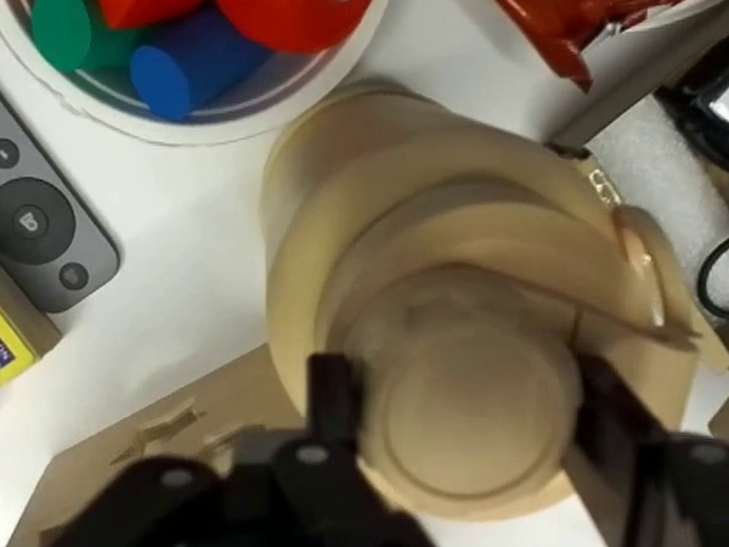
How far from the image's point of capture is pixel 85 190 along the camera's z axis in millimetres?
390

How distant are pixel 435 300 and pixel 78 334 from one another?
29.0 cm

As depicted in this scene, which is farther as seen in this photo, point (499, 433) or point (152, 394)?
point (152, 394)

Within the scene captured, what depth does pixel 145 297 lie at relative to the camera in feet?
1.331

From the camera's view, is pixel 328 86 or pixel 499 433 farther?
pixel 328 86

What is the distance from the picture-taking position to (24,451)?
0.420 metres

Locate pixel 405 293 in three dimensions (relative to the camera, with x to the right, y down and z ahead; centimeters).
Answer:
(0.7, 0.4, 16.4)

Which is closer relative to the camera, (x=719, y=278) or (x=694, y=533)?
(x=694, y=533)

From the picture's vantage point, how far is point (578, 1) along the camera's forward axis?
351 millimetres

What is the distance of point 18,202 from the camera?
383 millimetres

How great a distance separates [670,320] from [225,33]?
8.24 inches

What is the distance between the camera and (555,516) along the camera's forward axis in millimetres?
462

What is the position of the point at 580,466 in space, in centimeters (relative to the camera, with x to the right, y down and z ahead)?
(3.7, 3.4, 15.7)

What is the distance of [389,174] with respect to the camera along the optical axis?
200mm

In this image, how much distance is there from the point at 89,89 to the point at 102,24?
2.8cm

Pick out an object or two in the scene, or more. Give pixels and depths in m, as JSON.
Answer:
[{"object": "cap", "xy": [472, 421], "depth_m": 0.152}]

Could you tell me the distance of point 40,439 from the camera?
419 mm

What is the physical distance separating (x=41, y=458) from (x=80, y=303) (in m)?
0.083
